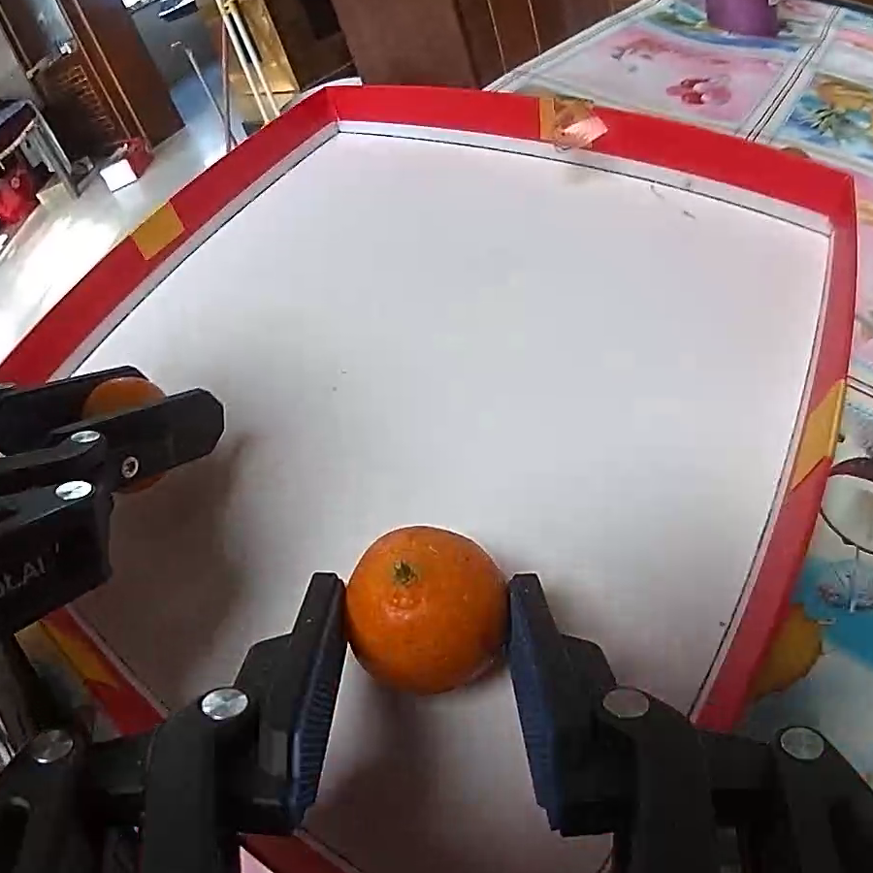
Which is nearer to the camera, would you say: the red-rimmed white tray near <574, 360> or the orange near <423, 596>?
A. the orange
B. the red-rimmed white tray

A

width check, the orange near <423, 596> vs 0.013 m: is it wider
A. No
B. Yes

B

